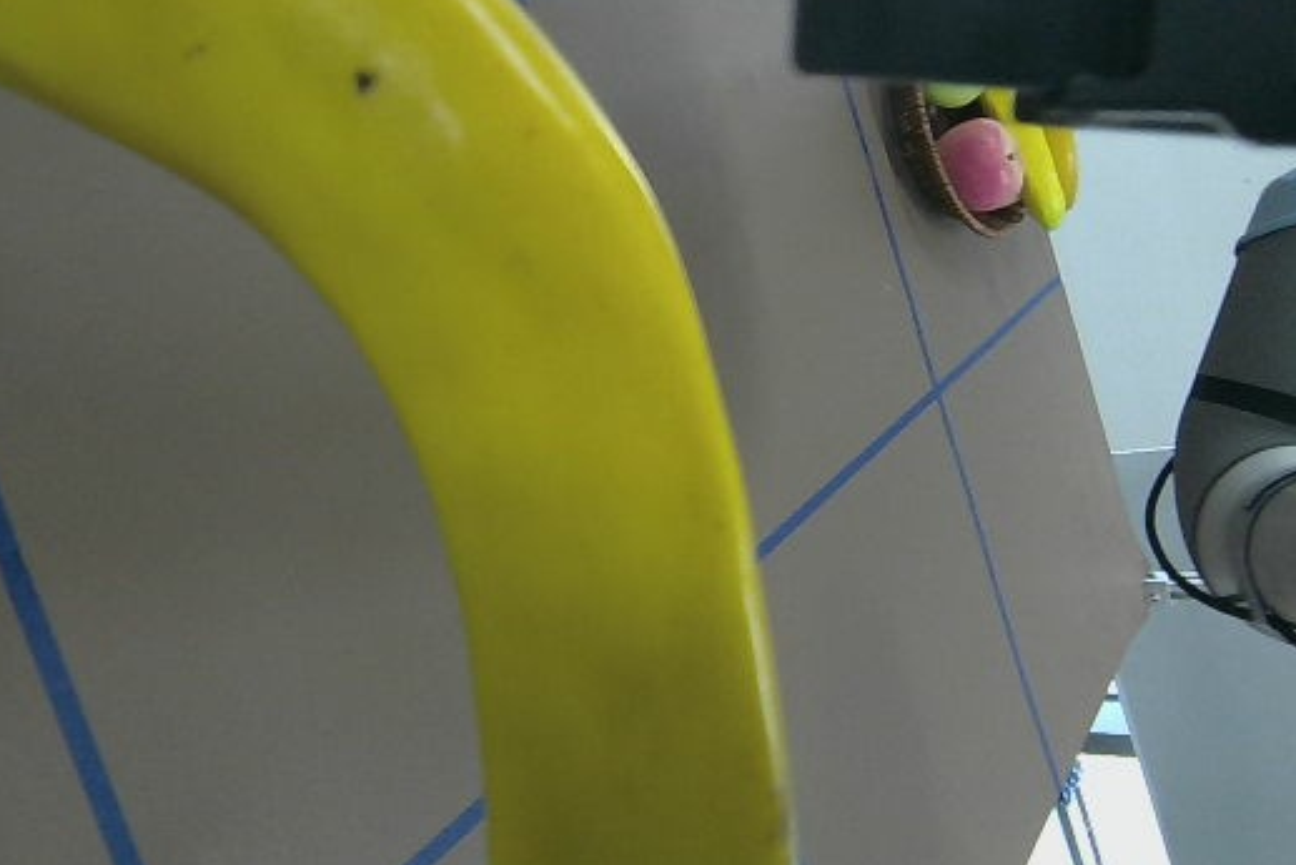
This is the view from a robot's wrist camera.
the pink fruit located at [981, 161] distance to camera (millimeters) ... 1055
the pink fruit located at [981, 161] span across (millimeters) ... 60
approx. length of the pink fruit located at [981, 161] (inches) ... 3
